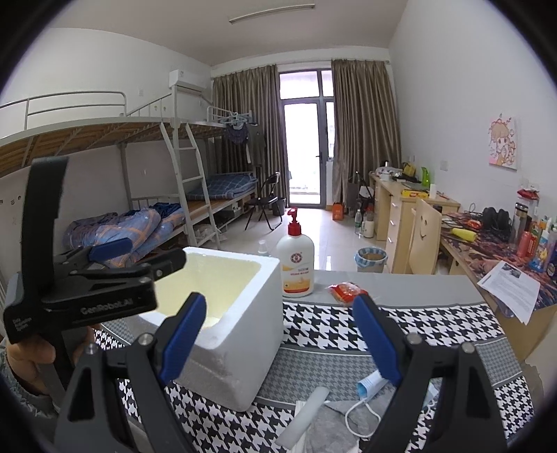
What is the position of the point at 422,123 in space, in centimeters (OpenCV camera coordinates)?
(169.5, -134.8, 182.4)

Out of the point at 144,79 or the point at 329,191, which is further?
the point at 329,191

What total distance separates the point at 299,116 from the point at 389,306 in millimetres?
3758

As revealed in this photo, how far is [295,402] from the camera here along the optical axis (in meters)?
0.23

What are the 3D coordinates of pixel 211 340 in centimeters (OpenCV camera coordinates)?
(-5.9, 8.9, 16.3)

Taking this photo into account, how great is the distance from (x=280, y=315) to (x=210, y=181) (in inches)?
136.53

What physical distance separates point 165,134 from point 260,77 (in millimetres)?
2619

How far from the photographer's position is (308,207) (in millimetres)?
3876

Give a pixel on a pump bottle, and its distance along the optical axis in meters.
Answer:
(296, 265), 0.429 meters

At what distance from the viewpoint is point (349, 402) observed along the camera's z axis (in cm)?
21.0

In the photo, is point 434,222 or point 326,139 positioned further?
point 326,139

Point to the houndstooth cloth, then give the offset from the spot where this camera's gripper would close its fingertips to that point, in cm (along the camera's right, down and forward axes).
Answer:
(313,328), offset (6.4, 13.4, 24.5)

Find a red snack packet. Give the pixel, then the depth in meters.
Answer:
(346, 292), 0.431 meters

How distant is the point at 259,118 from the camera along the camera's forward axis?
336.6 cm

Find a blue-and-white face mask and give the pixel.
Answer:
(371,383)

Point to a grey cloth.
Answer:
[331,425]

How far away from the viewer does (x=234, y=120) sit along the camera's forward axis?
2.70 meters

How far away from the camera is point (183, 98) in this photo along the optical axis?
9.084 feet

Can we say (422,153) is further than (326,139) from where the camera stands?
No

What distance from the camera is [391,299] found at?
1.377 ft

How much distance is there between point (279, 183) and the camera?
145.38 inches

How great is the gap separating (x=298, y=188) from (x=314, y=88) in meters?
1.93
